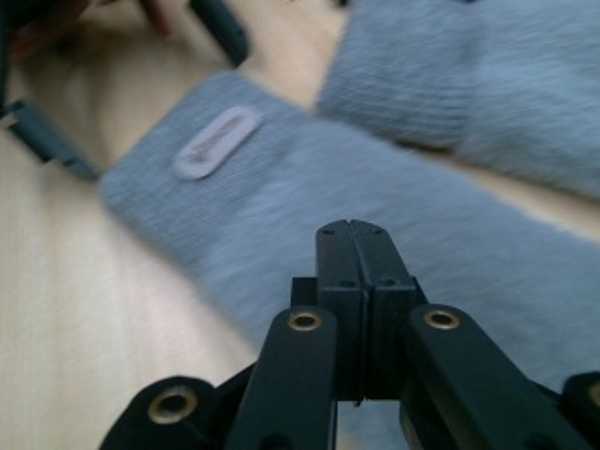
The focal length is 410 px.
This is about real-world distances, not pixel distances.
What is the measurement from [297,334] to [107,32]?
24.9 cm

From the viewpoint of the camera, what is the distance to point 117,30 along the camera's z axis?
244 millimetres

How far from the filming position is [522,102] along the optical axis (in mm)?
153

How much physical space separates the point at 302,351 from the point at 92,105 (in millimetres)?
204

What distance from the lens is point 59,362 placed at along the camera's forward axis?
5.81 inches

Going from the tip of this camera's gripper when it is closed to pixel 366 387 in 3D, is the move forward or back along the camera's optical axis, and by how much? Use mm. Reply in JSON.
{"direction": "back", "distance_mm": 35}

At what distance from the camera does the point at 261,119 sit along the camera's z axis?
17.9 cm

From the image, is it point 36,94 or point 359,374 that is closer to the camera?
point 359,374

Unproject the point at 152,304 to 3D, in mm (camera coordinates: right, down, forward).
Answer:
(-55, 30, 155)

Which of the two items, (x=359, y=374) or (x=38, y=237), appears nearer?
(x=359, y=374)

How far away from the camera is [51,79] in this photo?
227 millimetres

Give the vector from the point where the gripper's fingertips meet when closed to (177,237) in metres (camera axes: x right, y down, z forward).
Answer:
(-0.060, -0.002, 0.048)

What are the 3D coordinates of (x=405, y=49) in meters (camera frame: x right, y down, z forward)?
(0.045, -0.074, 0.170)

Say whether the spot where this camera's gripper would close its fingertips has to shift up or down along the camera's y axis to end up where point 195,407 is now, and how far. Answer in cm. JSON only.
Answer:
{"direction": "down", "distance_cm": 1.9}

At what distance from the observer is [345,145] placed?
0.164 metres

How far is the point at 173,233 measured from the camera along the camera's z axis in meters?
0.160

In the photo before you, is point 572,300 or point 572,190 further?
point 572,190

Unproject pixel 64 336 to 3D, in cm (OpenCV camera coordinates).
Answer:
(-8.6, 4.1, 15.2)

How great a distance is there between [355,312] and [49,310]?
0.444 feet

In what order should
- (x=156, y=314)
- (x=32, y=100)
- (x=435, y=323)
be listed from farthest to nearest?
(x=32, y=100) > (x=156, y=314) > (x=435, y=323)

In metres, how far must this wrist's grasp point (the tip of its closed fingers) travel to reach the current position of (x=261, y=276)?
0.037

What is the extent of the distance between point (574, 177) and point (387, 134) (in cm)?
7.6

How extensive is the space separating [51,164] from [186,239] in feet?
0.294

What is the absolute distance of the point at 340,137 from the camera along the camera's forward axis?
0.167 meters

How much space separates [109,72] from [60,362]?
0.156 metres

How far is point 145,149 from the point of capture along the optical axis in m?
0.177

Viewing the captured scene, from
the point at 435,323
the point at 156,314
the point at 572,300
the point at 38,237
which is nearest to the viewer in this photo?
the point at 435,323
